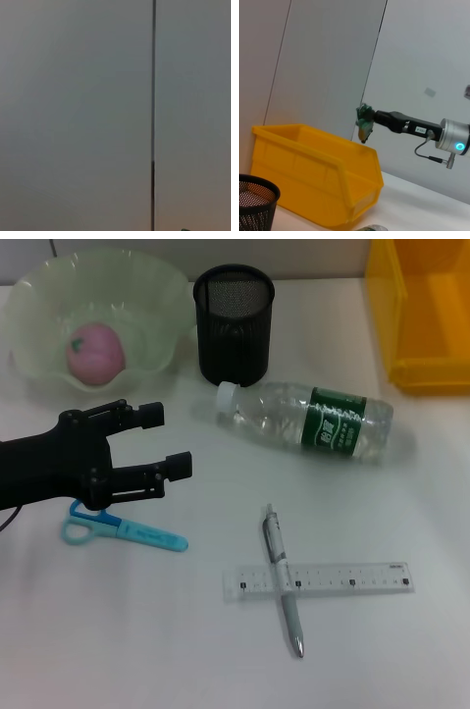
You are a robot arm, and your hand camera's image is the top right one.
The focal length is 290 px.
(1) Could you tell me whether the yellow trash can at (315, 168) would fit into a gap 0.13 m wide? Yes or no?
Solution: No
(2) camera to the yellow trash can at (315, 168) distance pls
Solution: 0.466 m
